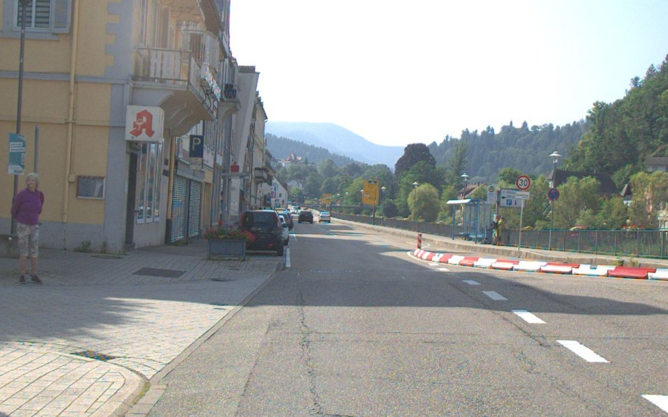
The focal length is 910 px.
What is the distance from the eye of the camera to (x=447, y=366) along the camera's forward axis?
8.69 meters

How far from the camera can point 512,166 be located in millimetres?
37022

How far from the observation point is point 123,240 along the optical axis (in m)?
22.2

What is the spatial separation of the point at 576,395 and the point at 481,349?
231 centimetres

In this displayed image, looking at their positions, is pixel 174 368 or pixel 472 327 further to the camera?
pixel 472 327

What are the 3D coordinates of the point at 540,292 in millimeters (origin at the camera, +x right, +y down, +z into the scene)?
(3640, 1418, 16110)

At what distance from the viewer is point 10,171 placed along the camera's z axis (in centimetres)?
1948

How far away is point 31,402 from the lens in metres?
6.66

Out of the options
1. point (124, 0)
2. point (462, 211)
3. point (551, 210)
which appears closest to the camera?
point (124, 0)

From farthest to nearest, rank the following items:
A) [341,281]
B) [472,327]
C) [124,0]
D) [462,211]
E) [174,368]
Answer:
[462,211] > [124,0] > [341,281] > [472,327] > [174,368]

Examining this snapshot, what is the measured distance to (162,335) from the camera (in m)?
10.6

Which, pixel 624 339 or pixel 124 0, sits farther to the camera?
pixel 124 0

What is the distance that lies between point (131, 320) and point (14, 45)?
12921mm

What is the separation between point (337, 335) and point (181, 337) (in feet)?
5.95

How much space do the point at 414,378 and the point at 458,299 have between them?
6989mm

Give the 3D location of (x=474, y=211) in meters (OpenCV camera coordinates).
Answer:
(9.09, 0.18, 58.91)

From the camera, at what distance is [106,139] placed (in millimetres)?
22054

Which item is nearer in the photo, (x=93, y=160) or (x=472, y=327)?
(x=472, y=327)

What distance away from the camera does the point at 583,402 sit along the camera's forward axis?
7.23 meters

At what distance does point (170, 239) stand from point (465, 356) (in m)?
22.7

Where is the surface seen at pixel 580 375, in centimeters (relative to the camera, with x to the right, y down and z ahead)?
(227, 146, 842)

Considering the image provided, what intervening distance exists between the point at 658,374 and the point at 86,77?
16.9 meters

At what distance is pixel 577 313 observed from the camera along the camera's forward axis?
13020mm
